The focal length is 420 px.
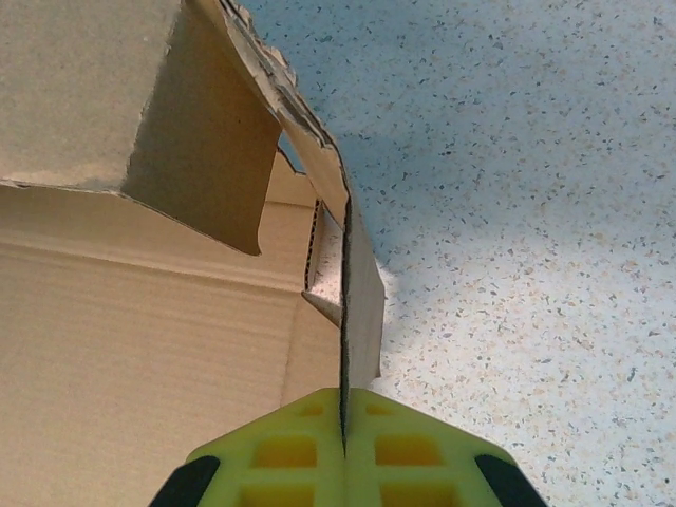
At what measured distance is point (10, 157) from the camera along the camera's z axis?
88mm

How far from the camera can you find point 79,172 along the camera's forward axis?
0.085 m

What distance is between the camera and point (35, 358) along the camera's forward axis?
257 mm

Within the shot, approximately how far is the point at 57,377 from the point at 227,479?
0.257 metres

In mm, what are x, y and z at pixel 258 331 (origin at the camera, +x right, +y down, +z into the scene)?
(-47, 43, 240)

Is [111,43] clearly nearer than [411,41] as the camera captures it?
Yes

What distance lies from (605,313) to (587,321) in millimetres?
10

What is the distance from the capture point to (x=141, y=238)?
10.12 inches

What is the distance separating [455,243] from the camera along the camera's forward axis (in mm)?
231

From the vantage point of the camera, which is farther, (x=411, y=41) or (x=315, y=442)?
(x=411, y=41)

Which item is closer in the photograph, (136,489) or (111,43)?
(111,43)

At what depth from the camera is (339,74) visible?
0.248m

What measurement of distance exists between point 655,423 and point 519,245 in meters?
0.112

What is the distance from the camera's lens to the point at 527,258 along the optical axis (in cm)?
22.5

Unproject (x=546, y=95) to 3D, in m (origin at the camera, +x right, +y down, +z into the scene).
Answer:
(0.116, -0.091, 0.231)

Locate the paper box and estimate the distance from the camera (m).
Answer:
[126,348], 0.250 m

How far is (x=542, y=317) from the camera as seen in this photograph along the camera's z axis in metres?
0.221

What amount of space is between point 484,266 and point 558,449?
0.103 metres
